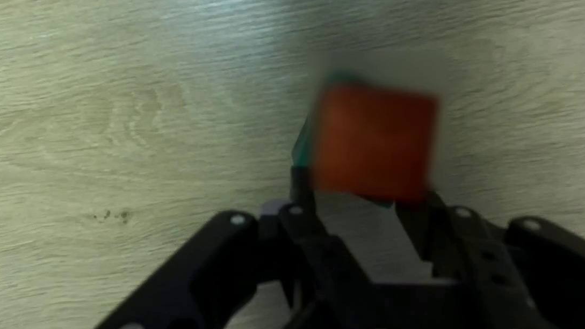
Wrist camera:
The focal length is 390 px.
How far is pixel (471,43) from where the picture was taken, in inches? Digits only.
8.8
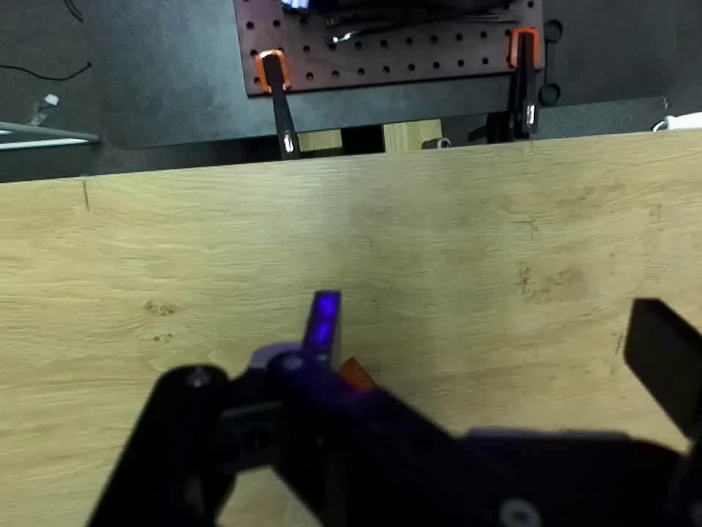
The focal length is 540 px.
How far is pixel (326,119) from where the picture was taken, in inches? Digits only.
21.1
